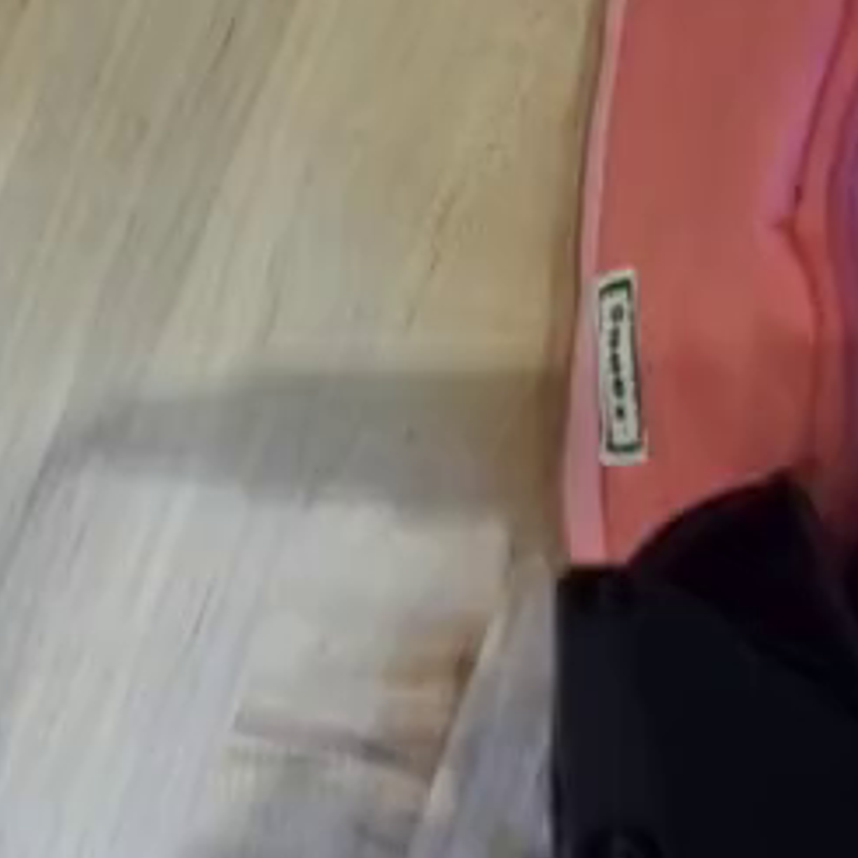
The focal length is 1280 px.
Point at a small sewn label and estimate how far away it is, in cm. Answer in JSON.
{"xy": [618, 285], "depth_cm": 24.2}
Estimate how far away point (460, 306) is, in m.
0.288
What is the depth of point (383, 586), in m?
0.282
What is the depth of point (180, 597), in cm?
28.1
